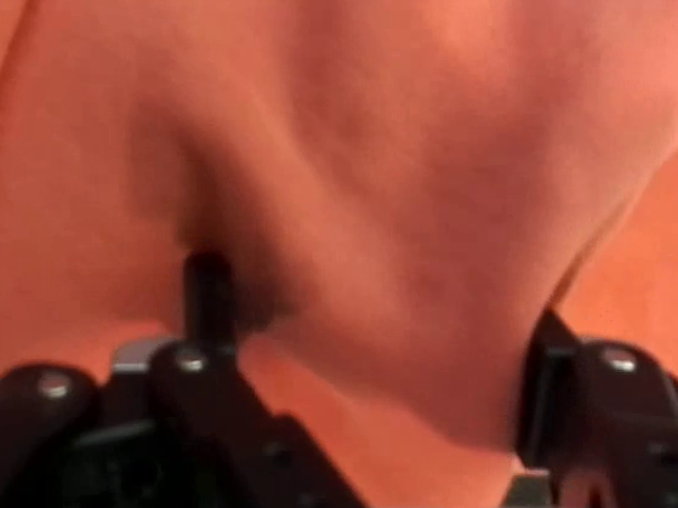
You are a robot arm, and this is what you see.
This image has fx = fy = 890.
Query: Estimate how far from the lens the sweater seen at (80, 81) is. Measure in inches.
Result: Approx. 5.9 in.
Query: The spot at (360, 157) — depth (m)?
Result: Approx. 0.151 m.
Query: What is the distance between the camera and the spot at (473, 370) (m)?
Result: Approx. 0.153 m.
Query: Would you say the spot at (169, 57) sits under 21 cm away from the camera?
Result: Yes.
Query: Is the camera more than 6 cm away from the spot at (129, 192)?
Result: Yes.
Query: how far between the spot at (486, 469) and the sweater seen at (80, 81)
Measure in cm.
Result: Approx. 9.7 cm.
